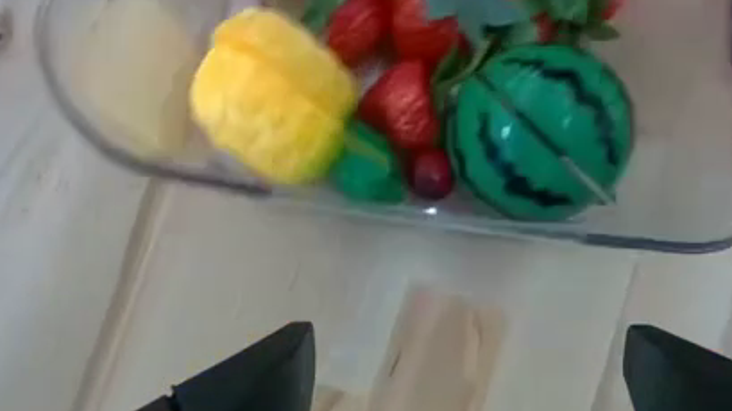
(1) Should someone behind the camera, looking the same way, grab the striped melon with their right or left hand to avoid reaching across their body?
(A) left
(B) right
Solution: (B) right
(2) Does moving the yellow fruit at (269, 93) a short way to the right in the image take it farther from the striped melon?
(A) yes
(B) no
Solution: (B) no
